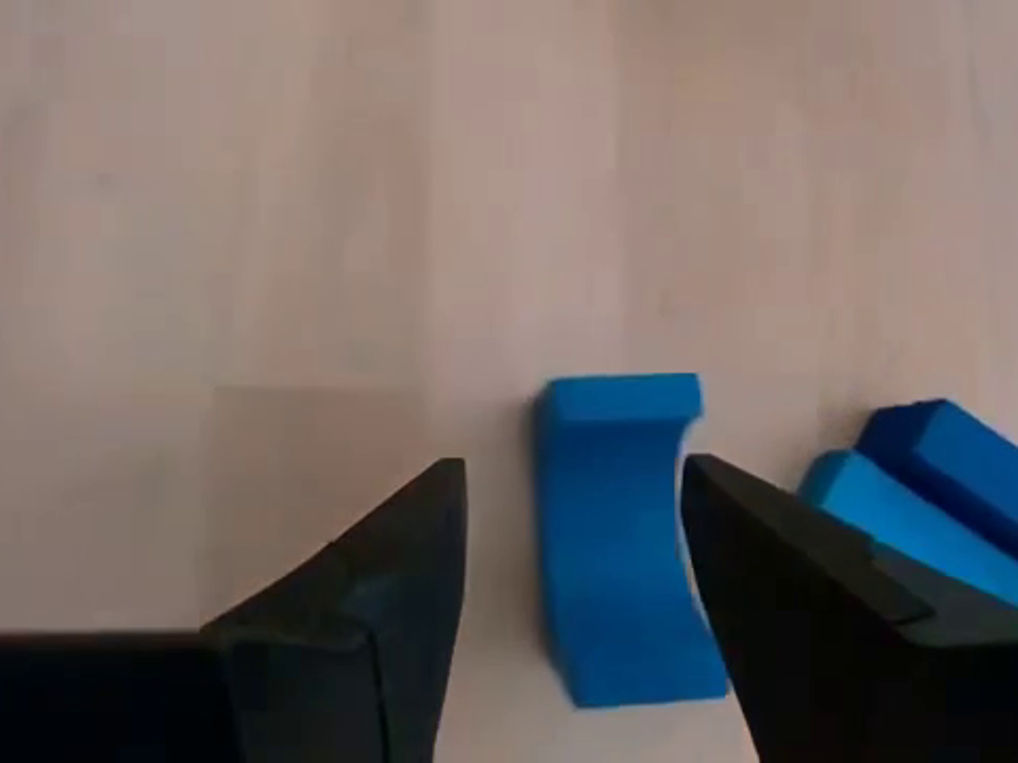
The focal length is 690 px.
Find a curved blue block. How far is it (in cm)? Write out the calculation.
Location: (635, 647)
Edges: (611, 378), (640, 701)
Apparent size = √((640 - 611)² + (701 - 378)²) = 324 px
Actual size ≈ 6.7 cm
Distance from the camera = focal length · actual size / apparent size = 690 · 6.7 / 324 = 14.3 cm
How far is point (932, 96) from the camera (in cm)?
18.0
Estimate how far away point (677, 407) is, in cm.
15.1
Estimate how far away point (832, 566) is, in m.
0.068
